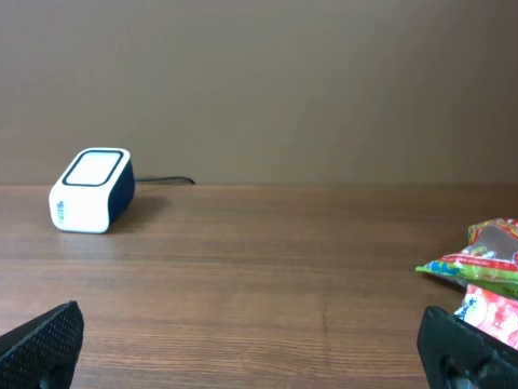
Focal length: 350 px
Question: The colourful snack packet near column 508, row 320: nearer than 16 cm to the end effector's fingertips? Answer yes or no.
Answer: no

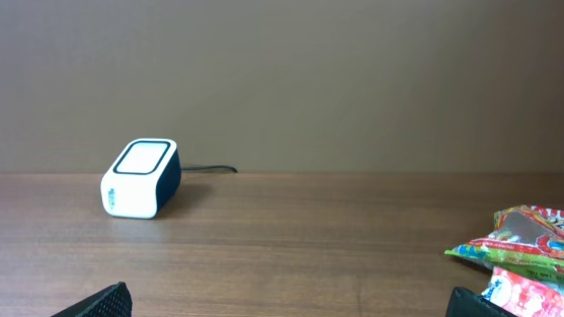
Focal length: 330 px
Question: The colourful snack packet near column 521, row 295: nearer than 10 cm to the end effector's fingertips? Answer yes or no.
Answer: no

